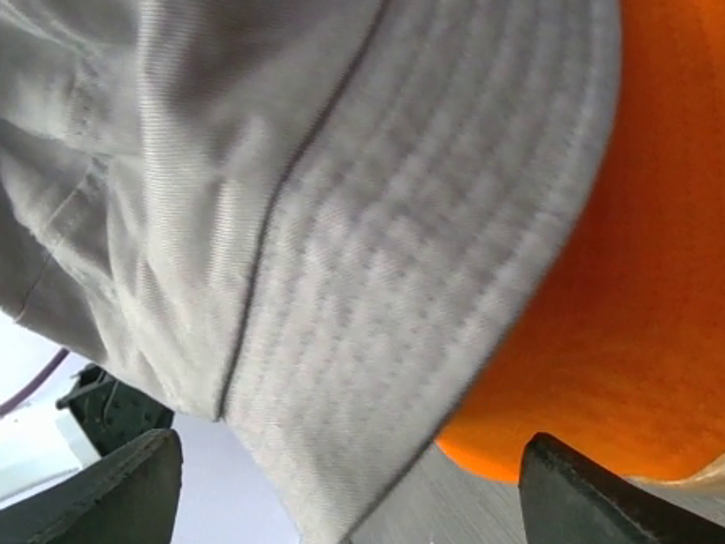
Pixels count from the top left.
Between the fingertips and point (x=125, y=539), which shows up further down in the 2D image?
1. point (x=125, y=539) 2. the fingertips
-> 1
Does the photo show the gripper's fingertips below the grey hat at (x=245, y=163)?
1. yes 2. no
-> 1
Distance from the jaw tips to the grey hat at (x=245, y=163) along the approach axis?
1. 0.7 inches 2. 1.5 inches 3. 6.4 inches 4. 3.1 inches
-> 2
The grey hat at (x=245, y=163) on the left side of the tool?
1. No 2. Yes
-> 2
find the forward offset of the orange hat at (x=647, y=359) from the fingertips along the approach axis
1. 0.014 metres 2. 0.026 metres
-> 2
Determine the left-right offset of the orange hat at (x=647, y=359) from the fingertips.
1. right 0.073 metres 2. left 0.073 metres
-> 1
